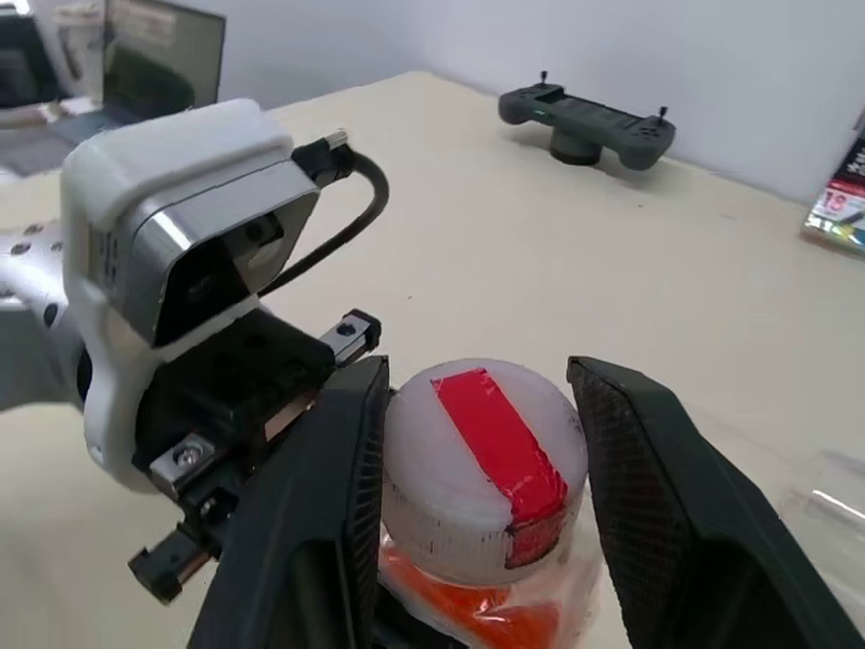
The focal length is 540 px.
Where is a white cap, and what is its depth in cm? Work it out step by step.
Location: (484, 442)
Edges: (482, 585), (488, 360)
Apparent span = sqrt((488 - 482)^2 + (585 - 360)^2) = 225 px
Actual span ≈ 3.9 cm
Depth = focal length * actual span / apparent span = 540 * 3.9 / 225 = 9.4 cm
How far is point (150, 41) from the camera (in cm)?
92.2
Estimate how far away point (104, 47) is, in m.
0.968
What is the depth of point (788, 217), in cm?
56.1
